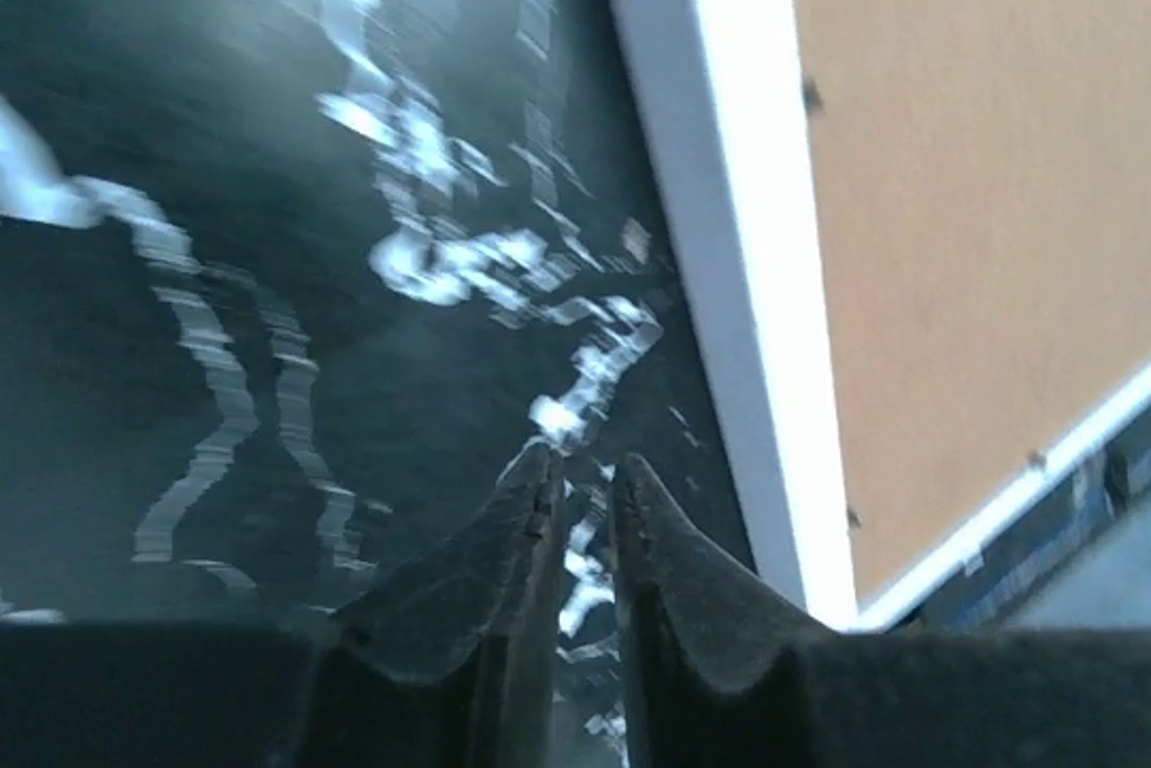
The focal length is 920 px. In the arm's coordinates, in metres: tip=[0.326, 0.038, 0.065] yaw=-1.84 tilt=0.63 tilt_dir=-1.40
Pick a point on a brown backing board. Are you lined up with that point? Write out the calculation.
Brown backing board: at (1124, 15)
Going straight down, the gripper lands at: (455, 327)
Gap right in the picture ≈ 0.176 m
Gap up in the picture ≈ 0.040 m
Picture right, in the arm's axes = (cos(yaw), sin(yaw)) = (cos(-1.84), sin(-1.84)) = (-0.266, -0.964)
Picture up, in the arm's axes = (-sin(yaw), cos(yaw)) = (0.964, -0.266)
Move = gap right × picture right + gap up × picture up = 0.176 × (-0.266, -0.964) + 0.040 × (0.964, -0.266) = (-0.008, -0.180) m
Target = tip + move = (0.326, 0.038) + (-0.008, -0.180) = (0.318, -0.142) m
Distance to move = √((-0.008)² + (-0.180)²) = 0.180 m
Lined up (within 0.02 m)? 0.180 ≥ 0.02, so no
